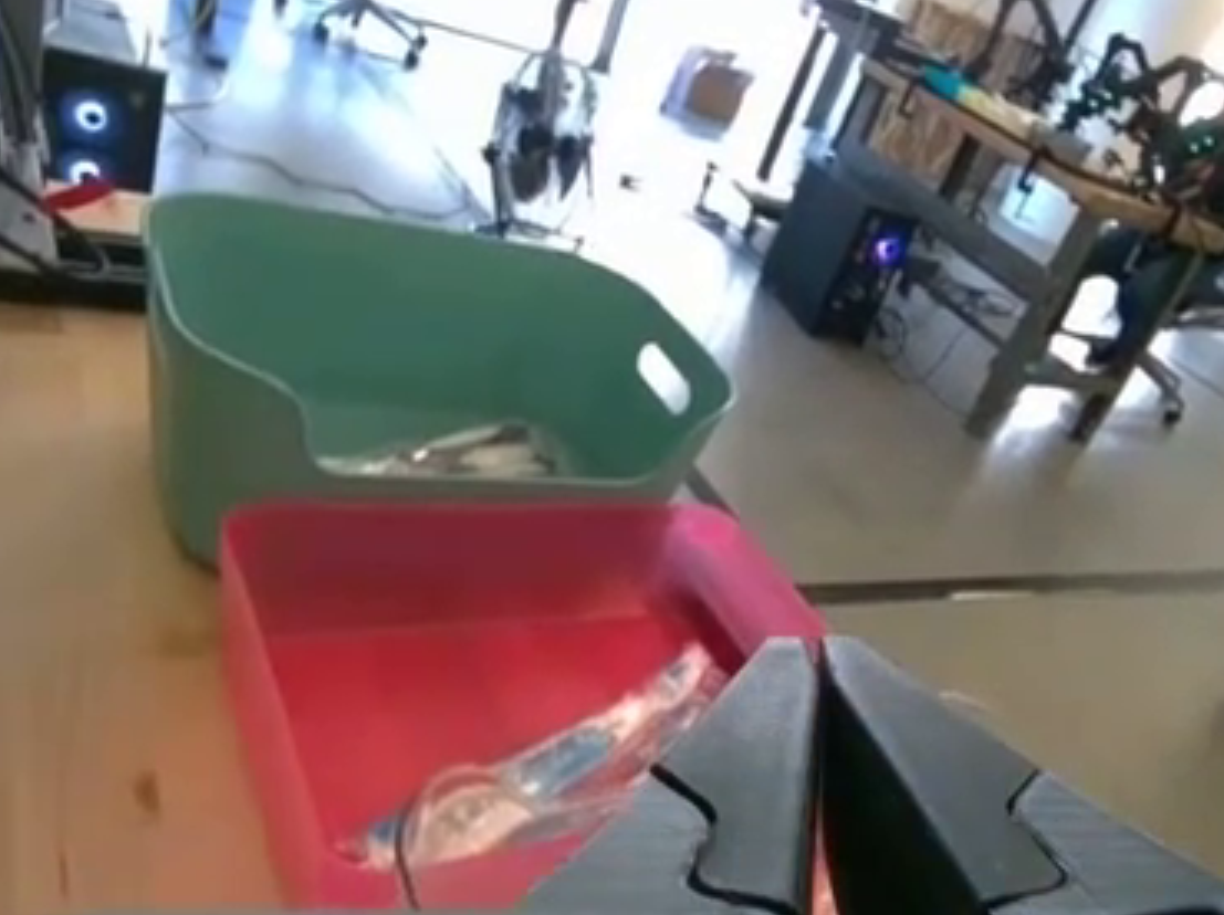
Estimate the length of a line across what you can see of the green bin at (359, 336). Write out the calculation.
True size ≈ 27.8 cm
Edge pixels: (154, 380), (714, 364)
Size in pixels = √((714 − 154)² + (380 − 364)²) = 560 px
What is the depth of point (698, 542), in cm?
56.9
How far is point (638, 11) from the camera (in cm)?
432.0
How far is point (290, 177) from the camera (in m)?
3.03
